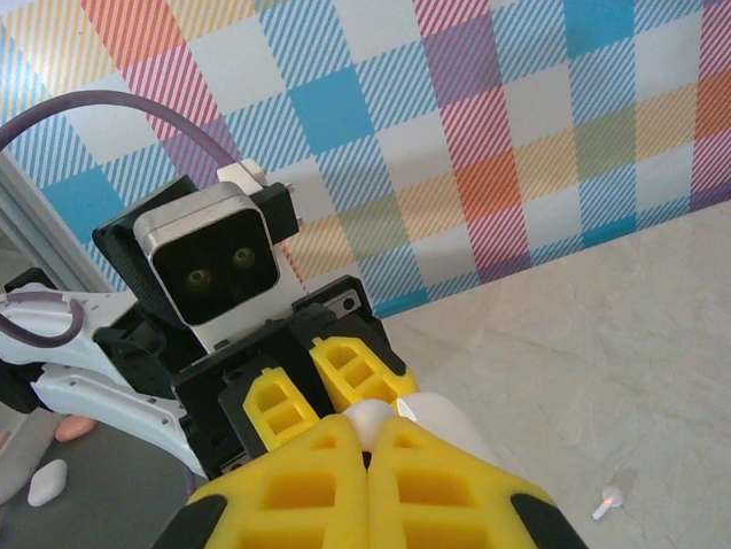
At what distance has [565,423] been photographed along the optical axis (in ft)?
1.464

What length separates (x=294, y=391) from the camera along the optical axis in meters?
0.160

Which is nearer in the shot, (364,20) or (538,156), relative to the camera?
(364,20)

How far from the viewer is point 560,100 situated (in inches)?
23.70

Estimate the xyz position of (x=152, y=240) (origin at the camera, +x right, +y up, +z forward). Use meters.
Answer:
(-0.069, 0.011, 0.144)

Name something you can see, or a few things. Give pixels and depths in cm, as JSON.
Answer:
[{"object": "white earbud", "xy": [367, 422], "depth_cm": 8.8}, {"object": "charging case", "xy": [448, 422], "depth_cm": 12.4}, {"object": "table", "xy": [640, 343], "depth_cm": 49.2}]

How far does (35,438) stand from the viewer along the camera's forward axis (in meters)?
0.633

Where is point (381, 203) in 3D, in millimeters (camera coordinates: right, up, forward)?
(23, 100, 644)

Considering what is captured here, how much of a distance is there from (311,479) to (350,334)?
109mm

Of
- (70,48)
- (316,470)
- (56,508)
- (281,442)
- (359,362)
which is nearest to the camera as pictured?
(316,470)

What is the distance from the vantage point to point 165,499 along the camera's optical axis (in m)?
0.527

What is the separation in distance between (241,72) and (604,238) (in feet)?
1.948

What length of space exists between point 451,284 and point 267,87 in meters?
0.400

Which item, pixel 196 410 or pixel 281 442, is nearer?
pixel 281 442

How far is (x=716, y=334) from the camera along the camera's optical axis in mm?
472

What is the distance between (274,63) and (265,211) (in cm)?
43.4

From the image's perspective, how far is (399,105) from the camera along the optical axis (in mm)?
578

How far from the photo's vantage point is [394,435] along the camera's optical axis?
8.2cm
